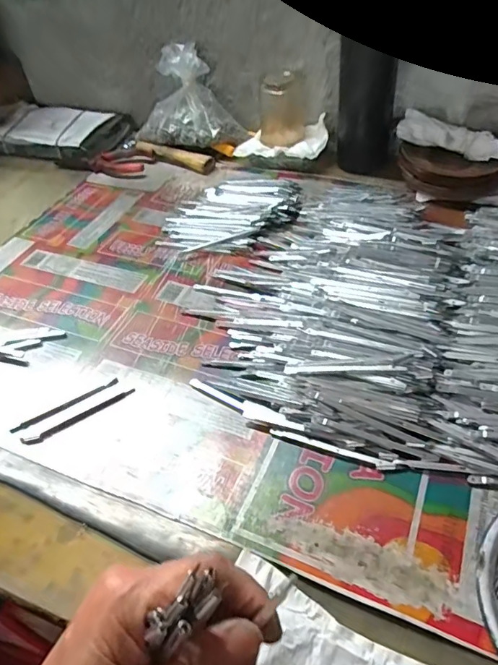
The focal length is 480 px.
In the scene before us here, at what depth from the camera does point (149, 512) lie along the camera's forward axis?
1.063ft

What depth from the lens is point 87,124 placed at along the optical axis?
2.365ft

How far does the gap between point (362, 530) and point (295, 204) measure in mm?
369

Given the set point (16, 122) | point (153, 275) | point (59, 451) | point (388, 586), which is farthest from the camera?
point (16, 122)

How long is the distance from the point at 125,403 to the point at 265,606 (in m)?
0.224

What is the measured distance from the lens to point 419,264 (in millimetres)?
421

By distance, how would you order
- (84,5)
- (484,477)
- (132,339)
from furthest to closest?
(84,5) > (132,339) > (484,477)

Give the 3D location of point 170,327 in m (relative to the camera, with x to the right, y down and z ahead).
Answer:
(-0.074, -0.005, 0.457)

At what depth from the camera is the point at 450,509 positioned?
0.315 m

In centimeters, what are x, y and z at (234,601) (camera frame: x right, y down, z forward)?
(-0.6, 11.8, 21.3)

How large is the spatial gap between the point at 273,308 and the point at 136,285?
6.14 inches

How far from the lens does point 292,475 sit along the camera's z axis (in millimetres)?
338

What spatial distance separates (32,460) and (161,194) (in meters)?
0.377

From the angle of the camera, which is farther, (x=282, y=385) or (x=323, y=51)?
(x=323, y=51)

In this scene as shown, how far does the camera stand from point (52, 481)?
348mm

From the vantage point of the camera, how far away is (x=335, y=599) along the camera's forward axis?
28.1 cm

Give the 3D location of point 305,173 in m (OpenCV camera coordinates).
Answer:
(0.074, -0.208, 0.634)

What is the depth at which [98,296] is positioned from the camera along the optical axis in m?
0.495

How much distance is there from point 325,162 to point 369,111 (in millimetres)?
91

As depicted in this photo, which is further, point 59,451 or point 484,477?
point 59,451

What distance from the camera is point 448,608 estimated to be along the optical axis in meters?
0.274

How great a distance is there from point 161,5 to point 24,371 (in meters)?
0.513

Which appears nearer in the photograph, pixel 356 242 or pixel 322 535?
pixel 322 535
